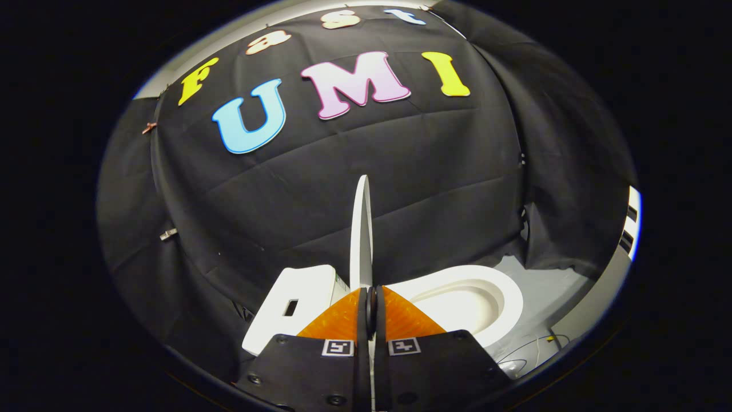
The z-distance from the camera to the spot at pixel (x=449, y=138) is 66.3 cm.
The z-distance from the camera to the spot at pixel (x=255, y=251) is 68.9 cm.
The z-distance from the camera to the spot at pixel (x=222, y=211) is 60.9 cm.
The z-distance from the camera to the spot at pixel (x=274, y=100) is 51.6 cm.
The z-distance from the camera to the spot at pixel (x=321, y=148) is 61.3 cm.
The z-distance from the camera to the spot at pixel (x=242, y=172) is 58.2 cm.
